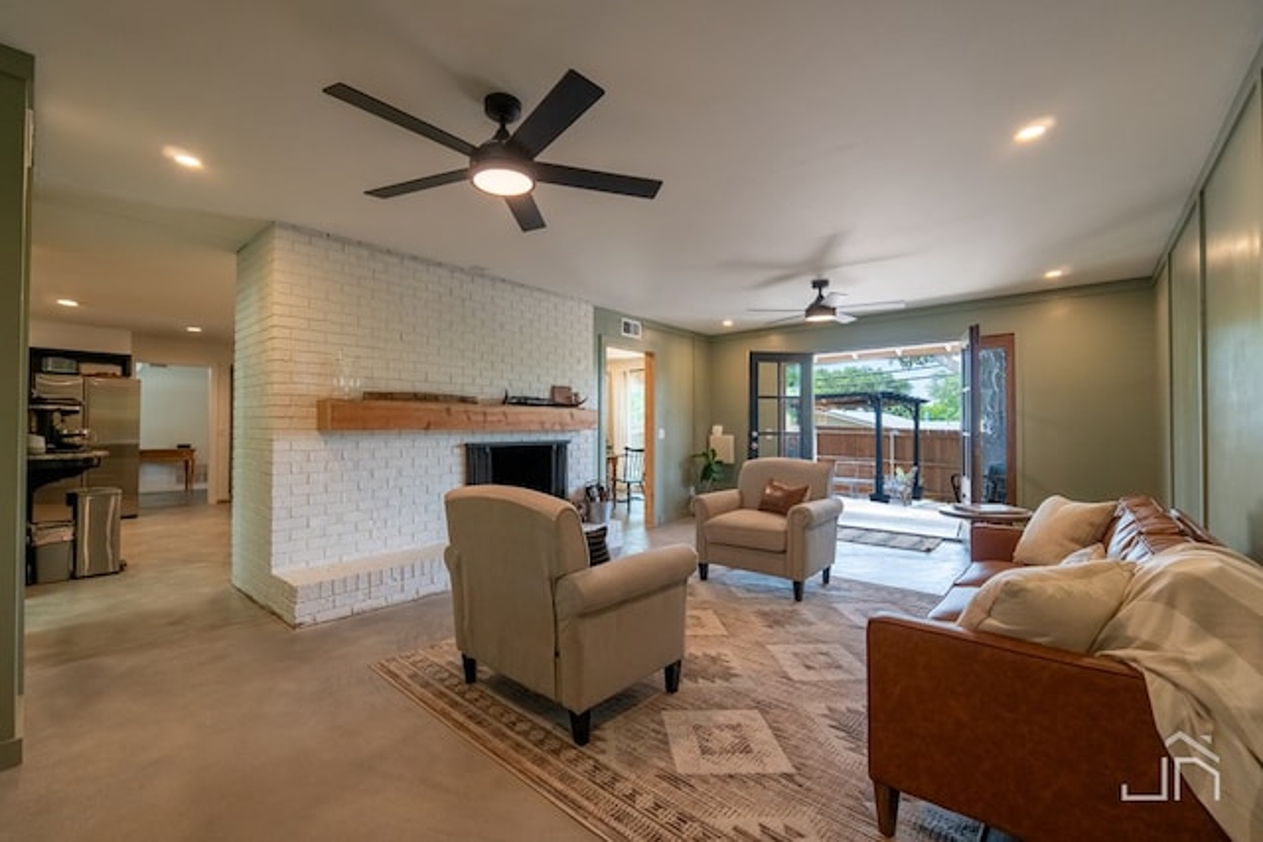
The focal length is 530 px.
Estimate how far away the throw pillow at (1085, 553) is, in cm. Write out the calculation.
Opposite edges: (1060, 563), (1106, 557)
Actual size ~ 19.0 cm
Size in the image = sqrt((1106 - 1060)**2 + (563 - 557)**2) = 46 px
Depth = focal length * actual size / size in the image = 530 * 19.0 / 46 = 218.9 cm
